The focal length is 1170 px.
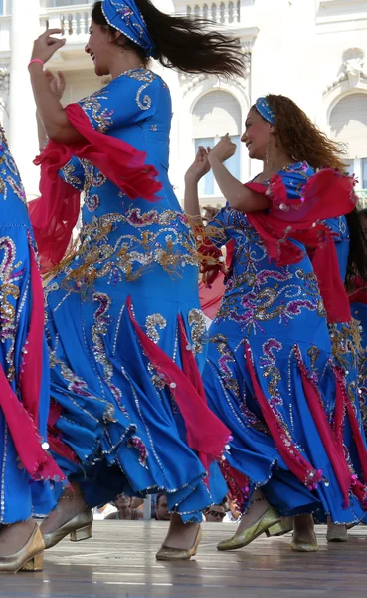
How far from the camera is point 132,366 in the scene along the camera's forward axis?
11.0ft

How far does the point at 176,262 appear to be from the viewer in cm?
346

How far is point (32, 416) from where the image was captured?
9.00ft

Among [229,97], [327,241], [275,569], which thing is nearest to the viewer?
[275,569]

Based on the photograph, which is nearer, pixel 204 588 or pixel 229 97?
pixel 204 588

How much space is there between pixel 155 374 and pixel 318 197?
3.89ft

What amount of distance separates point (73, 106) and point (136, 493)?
1.10 m

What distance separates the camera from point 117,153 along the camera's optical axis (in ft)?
10.8

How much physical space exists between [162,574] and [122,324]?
83 centimetres

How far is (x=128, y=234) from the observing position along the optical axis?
11.3ft

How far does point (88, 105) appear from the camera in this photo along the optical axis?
10.9ft

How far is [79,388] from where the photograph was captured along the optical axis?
3145 mm

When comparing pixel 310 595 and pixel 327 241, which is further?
pixel 327 241

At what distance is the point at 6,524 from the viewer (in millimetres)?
2625

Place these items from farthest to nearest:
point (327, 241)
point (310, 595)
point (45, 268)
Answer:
point (327, 241)
point (45, 268)
point (310, 595)

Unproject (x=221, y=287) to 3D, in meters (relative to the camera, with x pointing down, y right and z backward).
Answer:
(-0.05, 0.16, -5.02)

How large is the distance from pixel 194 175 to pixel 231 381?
76 centimetres

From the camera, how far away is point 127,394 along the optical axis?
3.26 meters

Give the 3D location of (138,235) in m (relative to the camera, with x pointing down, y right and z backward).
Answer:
(-0.19, -0.13, -3.44)

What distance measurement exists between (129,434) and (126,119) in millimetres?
917

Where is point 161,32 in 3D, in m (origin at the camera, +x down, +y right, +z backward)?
(-0.82, -0.07, -3.62)

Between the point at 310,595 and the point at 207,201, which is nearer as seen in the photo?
the point at 310,595

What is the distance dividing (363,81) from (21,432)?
1523 cm
